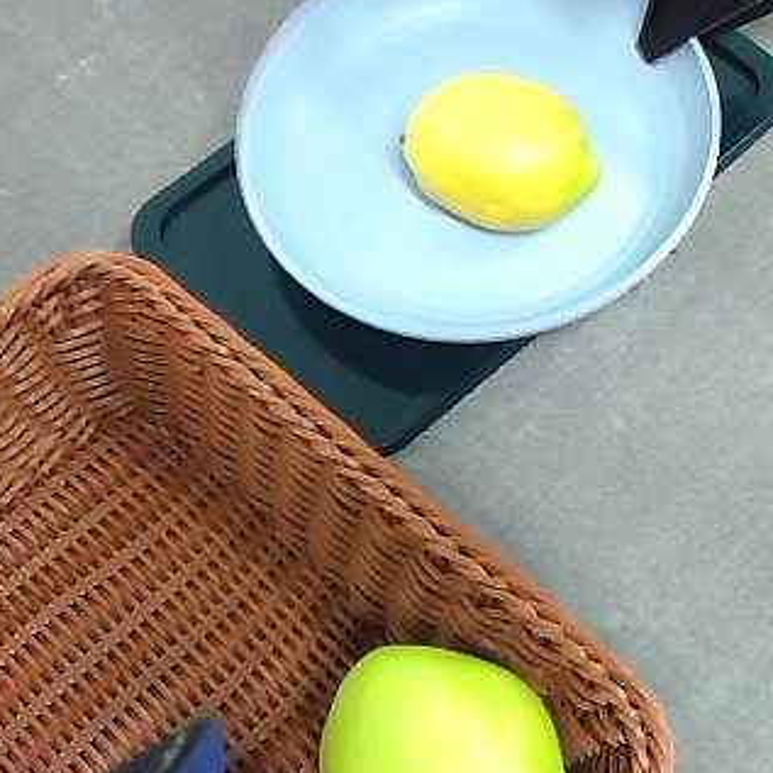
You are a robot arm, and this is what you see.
How wide does the lemon near x=496, y=147 measure? A rough figure will do. -> 0.07 meters
